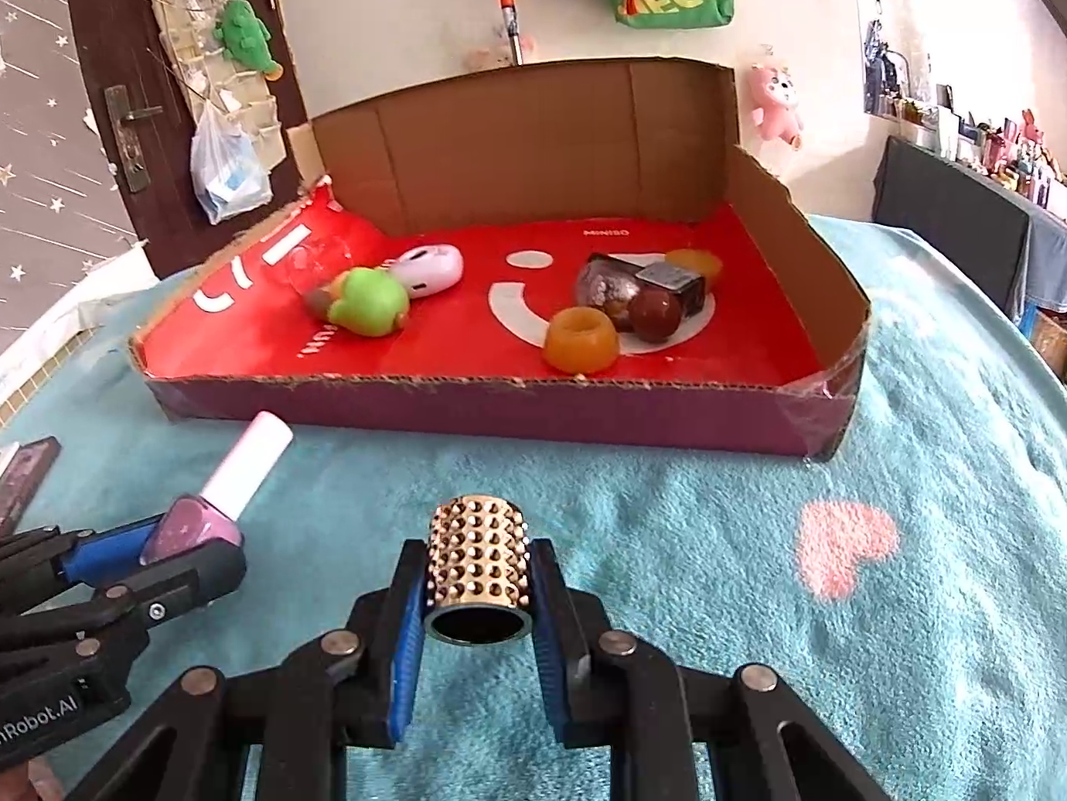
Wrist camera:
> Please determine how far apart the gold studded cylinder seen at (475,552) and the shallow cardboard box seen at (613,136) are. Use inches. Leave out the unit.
13.4
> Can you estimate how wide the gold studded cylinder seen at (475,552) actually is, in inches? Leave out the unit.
0.9
